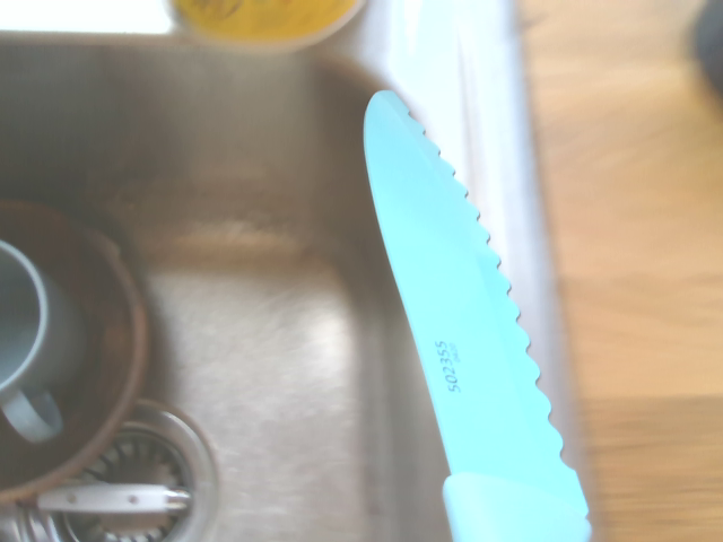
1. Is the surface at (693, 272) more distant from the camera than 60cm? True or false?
false
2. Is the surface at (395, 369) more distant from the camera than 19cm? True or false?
true
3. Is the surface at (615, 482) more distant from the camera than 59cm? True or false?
false
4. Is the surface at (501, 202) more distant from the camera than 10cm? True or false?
true
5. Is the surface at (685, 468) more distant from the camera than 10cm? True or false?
true
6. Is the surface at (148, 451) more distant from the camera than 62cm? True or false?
false
